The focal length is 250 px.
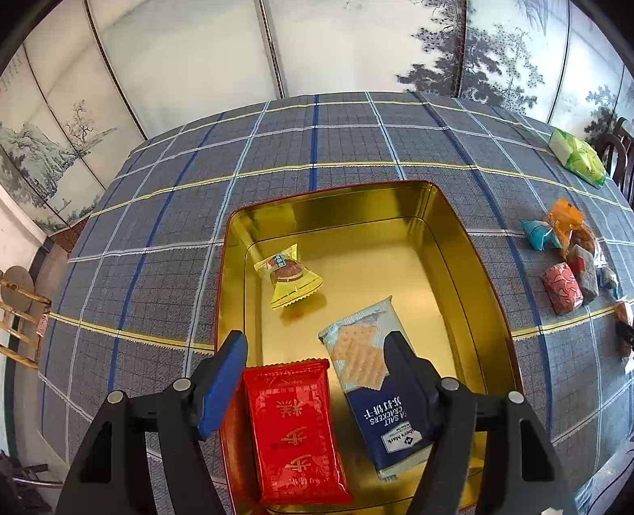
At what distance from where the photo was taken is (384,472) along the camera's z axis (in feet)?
0.342

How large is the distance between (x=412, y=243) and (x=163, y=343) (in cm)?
24.8

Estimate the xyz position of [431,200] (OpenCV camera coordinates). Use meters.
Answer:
(0.098, -0.050, 0.194)

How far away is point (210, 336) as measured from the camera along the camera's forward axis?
0.187 metres

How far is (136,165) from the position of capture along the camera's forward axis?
0.412 m

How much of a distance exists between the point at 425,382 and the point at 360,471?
0.368 ft

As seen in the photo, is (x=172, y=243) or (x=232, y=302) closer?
(x=232, y=302)

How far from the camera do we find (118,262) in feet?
0.830

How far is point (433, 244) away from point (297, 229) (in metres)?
0.125

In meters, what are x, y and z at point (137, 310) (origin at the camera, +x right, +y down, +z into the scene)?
(-0.192, 0.053, 0.209)

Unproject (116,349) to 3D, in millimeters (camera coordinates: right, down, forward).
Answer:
(-214, 93, 185)

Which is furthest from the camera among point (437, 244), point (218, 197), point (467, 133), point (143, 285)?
point (467, 133)

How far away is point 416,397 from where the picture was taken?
70 mm

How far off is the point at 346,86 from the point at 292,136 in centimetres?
37.3

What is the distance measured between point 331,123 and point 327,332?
33.1 centimetres

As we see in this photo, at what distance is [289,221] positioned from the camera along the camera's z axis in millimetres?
214

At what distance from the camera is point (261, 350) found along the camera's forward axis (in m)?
0.177

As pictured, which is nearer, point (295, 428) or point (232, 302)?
point (295, 428)

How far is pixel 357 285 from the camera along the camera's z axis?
199 millimetres

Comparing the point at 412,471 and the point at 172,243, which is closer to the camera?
the point at 412,471

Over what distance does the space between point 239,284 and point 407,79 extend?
0.673 metres

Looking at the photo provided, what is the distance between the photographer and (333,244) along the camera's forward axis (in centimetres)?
22.3

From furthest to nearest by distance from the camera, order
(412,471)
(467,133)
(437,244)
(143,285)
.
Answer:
(467,133), (143,285), (437,244), (412,471)
